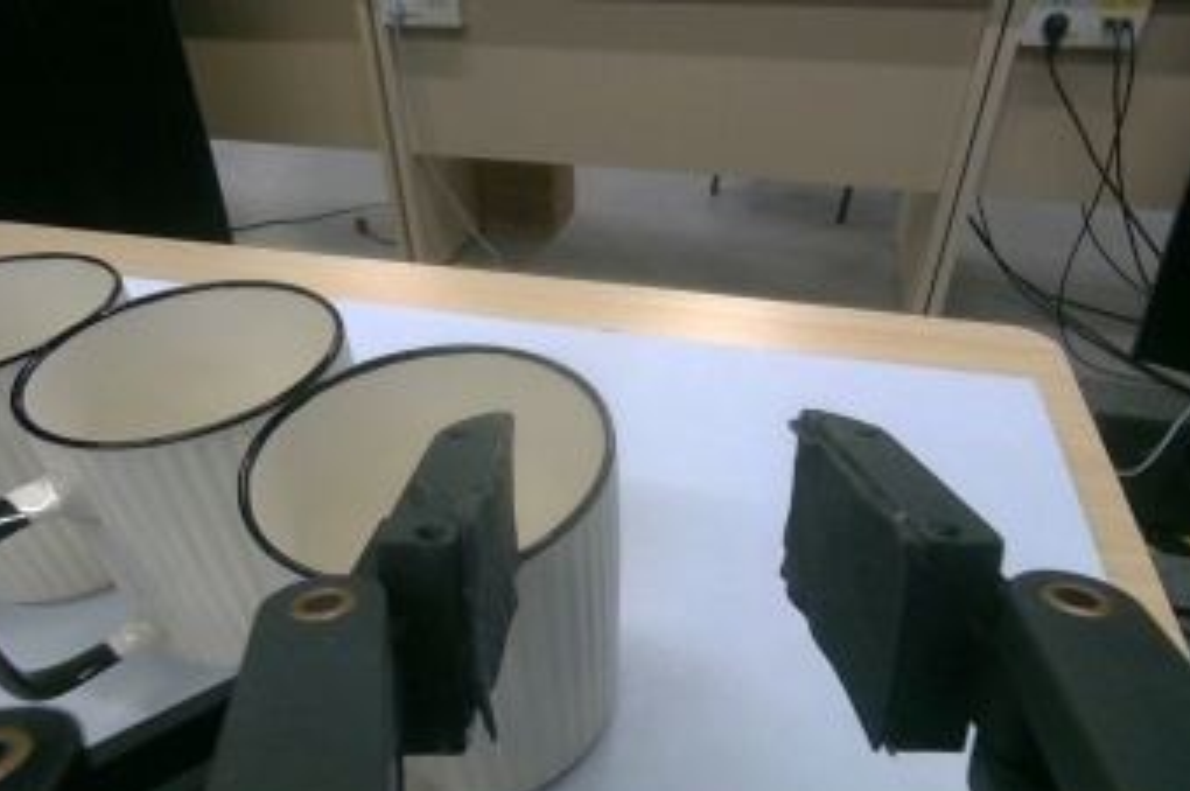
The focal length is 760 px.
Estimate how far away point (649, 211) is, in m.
2.29
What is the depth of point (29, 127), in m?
1.31
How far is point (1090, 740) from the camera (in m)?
0.05
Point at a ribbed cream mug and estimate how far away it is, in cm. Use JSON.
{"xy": [148, 397], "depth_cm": 24.3}
